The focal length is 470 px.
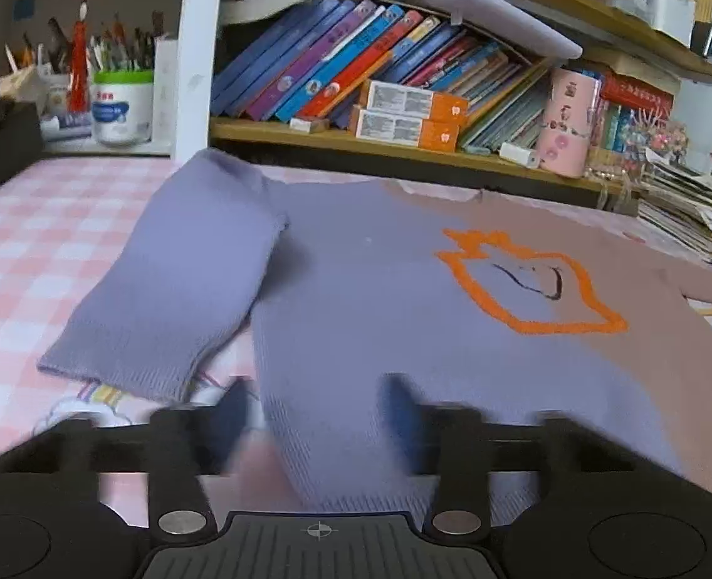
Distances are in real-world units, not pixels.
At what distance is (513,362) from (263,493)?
0.505ft

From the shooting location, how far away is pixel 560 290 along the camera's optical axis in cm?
34.0

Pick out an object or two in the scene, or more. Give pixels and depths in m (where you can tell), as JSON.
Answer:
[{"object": "bookshelf", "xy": [320, 141], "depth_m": 0.577}, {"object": "sweater", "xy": [383, 291], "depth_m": 0.294}, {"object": "lilac sleeve", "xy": [170, 278]}]

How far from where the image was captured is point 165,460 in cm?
7.4

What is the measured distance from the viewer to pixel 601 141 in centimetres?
77.2

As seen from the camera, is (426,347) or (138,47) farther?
(138,47)

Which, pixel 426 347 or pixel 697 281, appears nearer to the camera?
pixel 426 347

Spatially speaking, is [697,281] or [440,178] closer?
[697,281]

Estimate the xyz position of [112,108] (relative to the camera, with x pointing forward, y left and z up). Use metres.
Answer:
(0.524, 0.319, 0.239)

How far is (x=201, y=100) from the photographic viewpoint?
49.9 cm

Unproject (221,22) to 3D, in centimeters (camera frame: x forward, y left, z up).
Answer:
(49.3, 16.2, 32.9)

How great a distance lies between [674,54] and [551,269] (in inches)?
25.63

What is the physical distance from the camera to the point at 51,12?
1.979 ft

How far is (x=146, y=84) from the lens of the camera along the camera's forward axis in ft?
1.745

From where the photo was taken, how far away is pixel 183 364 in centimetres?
20.4

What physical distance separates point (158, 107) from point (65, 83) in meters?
0.189

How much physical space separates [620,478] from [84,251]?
0.329 metres

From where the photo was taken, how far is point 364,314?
26.7 cm
